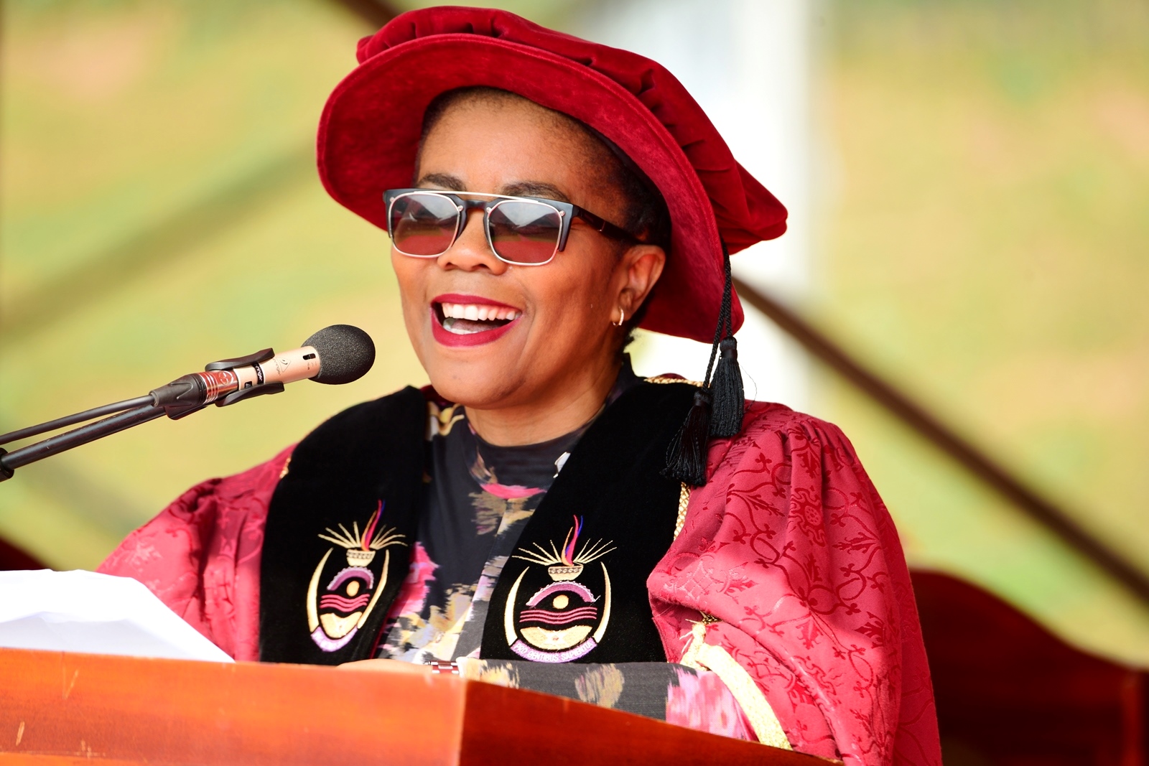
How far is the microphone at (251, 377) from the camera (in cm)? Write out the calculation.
Edges: (153, 400), (374, 345)
Real span across the view ≈ 14.2 cm
Span in pixels = √((374 − 153)² + (400 − 345)²) = 228 px
Focal length ≈ 7500 px
Depth = focal length × real span / span in pixels = 7500 × 14.2 / 228 = 467.1 cm
